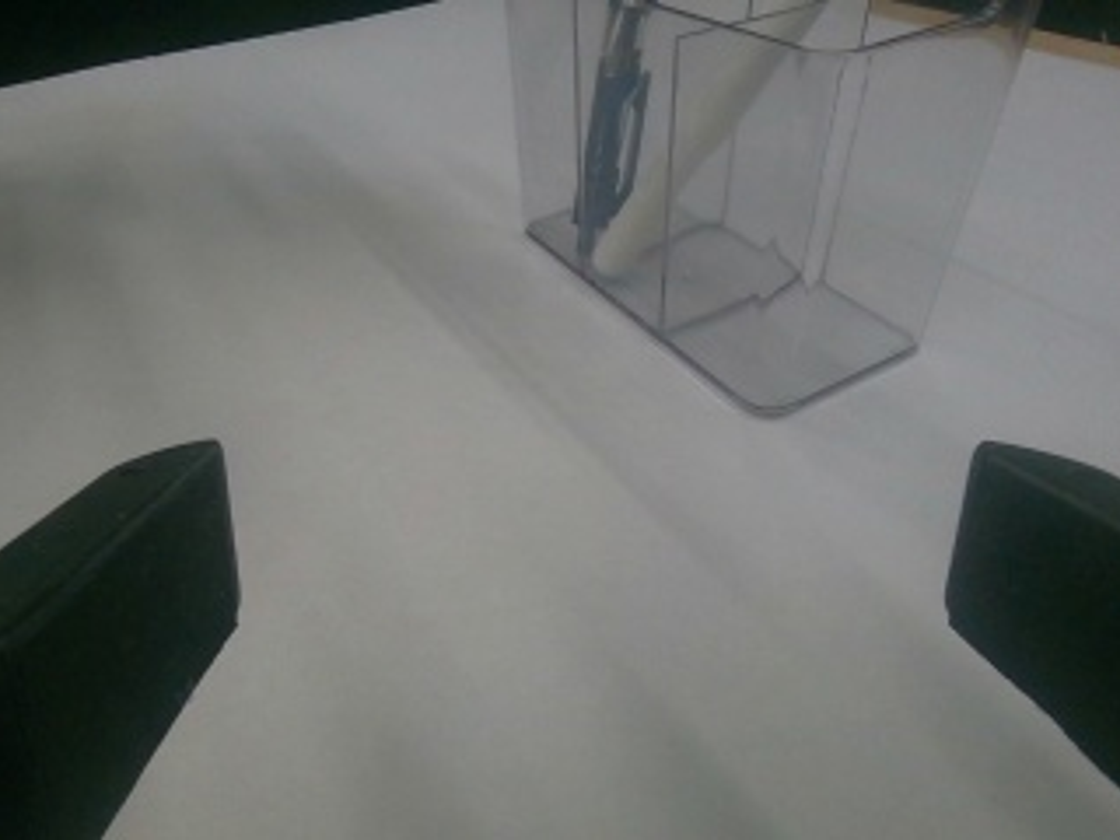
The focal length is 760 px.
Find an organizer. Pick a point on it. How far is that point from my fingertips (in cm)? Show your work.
Where the fingertips would meet: pixel (567, 464), depth: about 11.2 cm
Organizer: pixel (757, 134), depth: about 15.2 cm
Forward = object depth - fingertip depth = 15.2 - 11.2 = 4.0 cm
Right of the fingertips: about 4.1 cm
Down from the fingertips: about -6.4 cm
Total distance = sqrt(forward^2 + right^2 + down^2) = sqrt(4.0^2 + 4.1^2 + (-6.4)^2) = 8.6 cm
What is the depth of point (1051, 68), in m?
0.35
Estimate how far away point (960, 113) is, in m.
0.16
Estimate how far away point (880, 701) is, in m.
0.13
